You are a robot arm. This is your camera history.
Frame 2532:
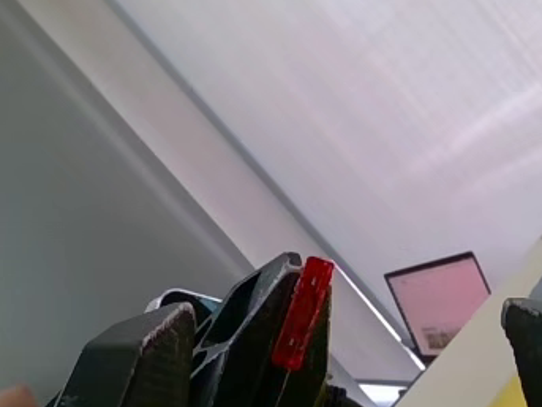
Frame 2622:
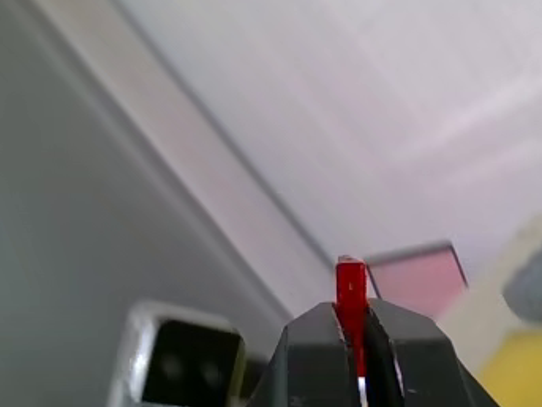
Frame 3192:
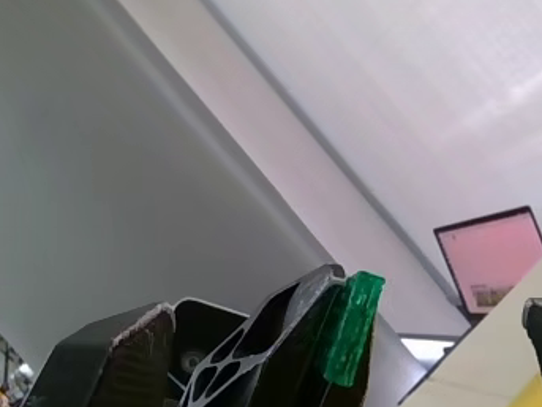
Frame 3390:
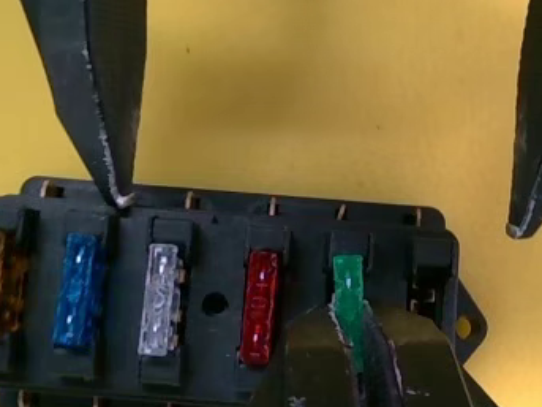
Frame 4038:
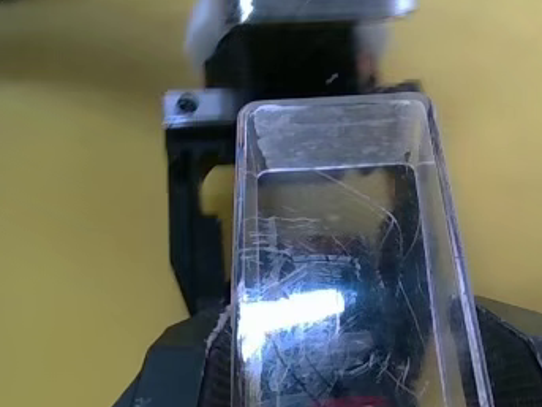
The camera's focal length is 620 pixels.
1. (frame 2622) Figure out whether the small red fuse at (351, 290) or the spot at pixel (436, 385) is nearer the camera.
spot at pixel (436, 385)
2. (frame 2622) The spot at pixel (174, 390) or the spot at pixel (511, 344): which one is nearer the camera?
spot at pixel (174, 390)
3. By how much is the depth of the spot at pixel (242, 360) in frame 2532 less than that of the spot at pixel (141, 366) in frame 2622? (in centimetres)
10.7
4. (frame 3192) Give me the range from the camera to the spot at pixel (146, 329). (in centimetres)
8.8
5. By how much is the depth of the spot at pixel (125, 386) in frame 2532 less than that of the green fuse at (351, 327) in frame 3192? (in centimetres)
3.7
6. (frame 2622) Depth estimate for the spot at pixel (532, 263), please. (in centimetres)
70.6
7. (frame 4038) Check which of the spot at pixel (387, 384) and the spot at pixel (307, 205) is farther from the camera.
spot at pixel (307, 205)
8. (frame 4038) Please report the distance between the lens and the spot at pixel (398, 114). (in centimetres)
11.9
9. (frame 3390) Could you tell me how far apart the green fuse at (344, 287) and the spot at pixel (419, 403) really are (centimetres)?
4.2
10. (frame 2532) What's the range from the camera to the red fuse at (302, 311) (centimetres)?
12.2
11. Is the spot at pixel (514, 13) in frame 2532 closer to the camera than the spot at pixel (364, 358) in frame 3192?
no
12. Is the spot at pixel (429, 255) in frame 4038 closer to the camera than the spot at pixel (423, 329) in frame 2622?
no
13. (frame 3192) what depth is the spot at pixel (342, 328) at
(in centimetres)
10.6
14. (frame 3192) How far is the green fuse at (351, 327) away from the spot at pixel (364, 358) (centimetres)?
0.6
